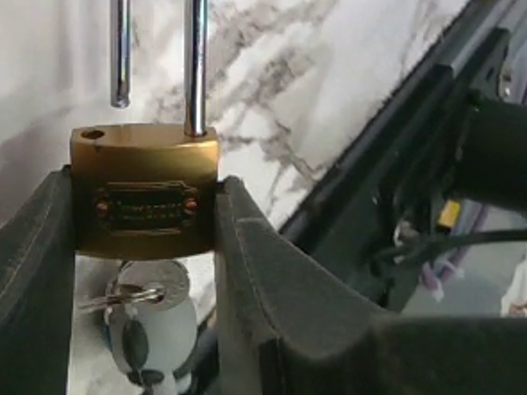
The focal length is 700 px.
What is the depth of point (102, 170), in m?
0.14
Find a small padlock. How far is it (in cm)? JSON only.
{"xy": [147, 190], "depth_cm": 14.2}
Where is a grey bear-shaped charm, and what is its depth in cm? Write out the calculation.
Position in the image: (150, 342)
Edges: (112, 355), (193, 306)
Size in pixels = √((193 - 112)² + (355 - 306)²) = 95 px
Physical size ≈ 2.4 cm
Depth = focal length · physical size / size in pixels = 700 · 2.4 / 95 = 17.7 cm
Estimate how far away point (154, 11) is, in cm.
17.9
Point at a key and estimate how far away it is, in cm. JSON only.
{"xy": [117, 295], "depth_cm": 17.9}
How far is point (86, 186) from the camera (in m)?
0.14
